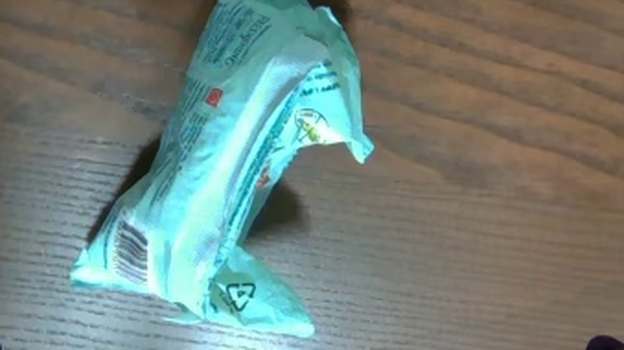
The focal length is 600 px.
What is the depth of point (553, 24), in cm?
21.7
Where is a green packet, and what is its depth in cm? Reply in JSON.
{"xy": [271, 87], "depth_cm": 16.7}
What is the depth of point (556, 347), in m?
0.248
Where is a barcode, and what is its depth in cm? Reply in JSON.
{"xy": [127, 238], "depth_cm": 18.3}
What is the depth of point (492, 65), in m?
0.218
